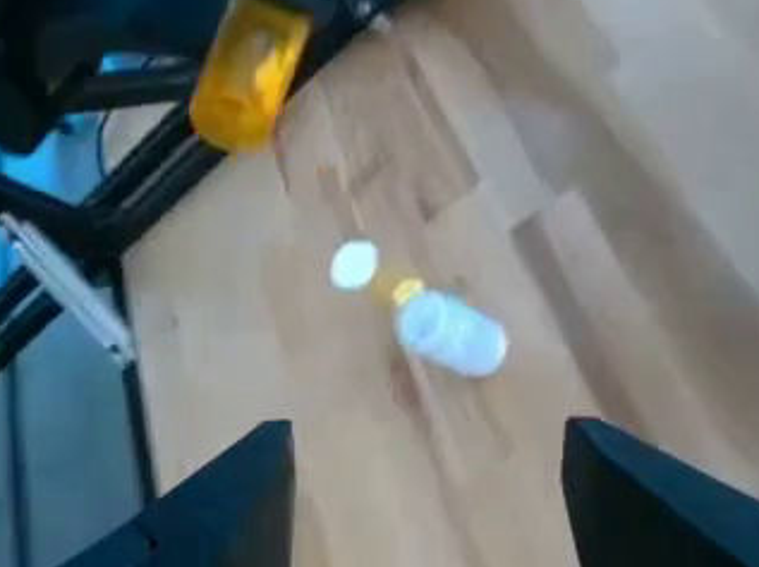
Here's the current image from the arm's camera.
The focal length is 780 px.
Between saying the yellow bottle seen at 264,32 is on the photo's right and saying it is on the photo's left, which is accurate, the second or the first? the second
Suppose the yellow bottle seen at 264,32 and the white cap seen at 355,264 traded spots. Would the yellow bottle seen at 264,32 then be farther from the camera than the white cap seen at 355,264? yes
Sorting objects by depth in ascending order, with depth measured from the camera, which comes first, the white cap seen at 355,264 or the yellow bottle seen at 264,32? the yellow bottle
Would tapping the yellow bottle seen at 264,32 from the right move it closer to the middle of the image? no
